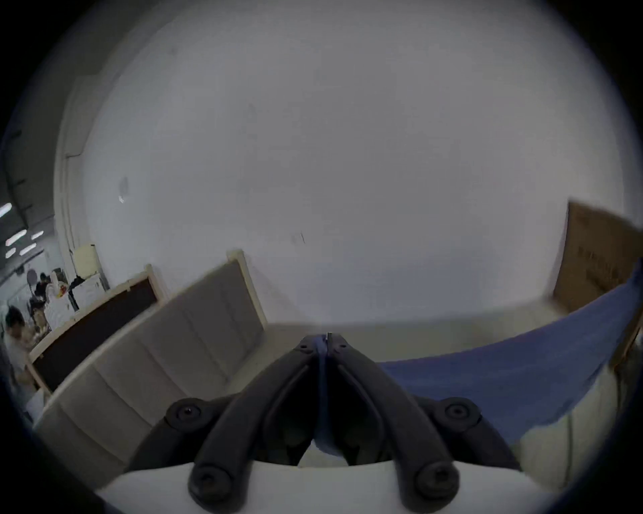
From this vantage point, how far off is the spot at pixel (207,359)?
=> 18.9 in
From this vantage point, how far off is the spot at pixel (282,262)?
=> 28.7 in
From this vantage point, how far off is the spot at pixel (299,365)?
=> 3.1 in
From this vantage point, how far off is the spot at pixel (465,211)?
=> 19.8 in
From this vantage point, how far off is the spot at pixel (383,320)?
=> 28.1 in
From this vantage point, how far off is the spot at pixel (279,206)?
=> 25.5 in
